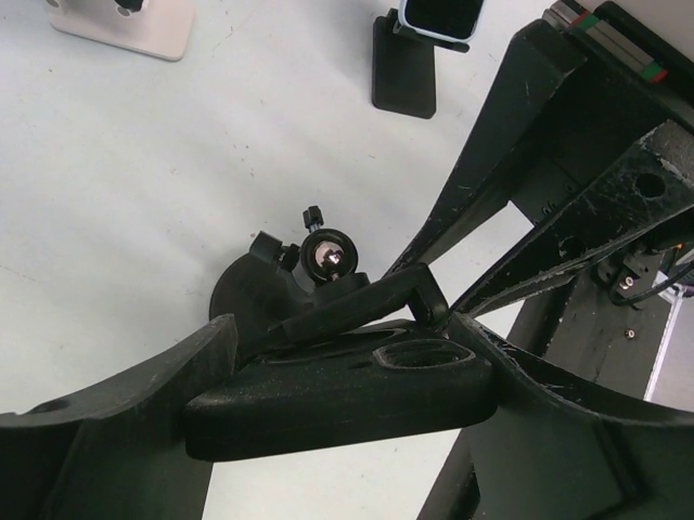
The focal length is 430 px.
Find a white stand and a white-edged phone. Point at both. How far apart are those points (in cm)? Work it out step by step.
White stand: at (155, 31), depth ≈ 38.2 cm
White-edged phone: at (449, 21), depth ≈ 37.9 cm
Difference across the image ≈ 26.7 cm
Depth difference = 38.2 - 37.9 = 0.3 cm
Straight-line distance = √(difference across the image² + depth difference²) = √(26.7² + 0.3²) = 26.7 cm
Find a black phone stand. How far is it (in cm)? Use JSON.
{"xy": [403, 81], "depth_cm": 44.4}
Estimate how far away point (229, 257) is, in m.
0.357
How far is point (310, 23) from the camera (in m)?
0.441
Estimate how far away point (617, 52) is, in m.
0.123
